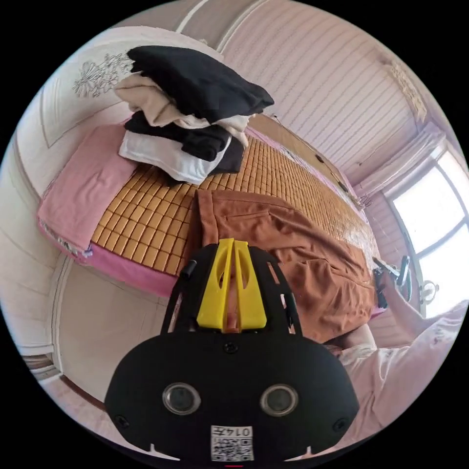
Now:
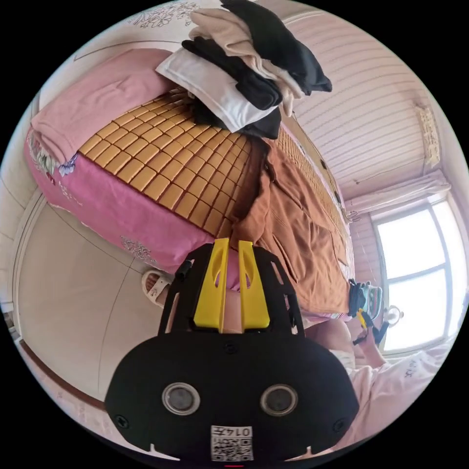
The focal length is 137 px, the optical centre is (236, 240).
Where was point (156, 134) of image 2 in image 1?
[140, 212]
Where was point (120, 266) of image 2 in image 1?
[149, 303]
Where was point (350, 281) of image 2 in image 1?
[374, 271]
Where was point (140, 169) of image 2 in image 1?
[136, 246]
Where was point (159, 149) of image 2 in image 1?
[145, 225]
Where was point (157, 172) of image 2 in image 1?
[147, 245]
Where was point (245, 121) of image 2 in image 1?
[205, 172]
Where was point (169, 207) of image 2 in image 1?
[161, 269]
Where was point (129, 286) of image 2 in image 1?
[159, 319]
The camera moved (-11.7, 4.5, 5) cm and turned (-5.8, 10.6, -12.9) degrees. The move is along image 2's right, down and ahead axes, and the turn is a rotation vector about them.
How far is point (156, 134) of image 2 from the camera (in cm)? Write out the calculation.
Match in image 1: (140, 212)
Lens distortion: too large to triangulate
Depth ≈ 19.0 cm
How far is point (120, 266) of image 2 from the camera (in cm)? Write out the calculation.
Match in image 1: (149, 303)
Lens distortion: too large to triangulate
Depth ≈ 52.1 cm
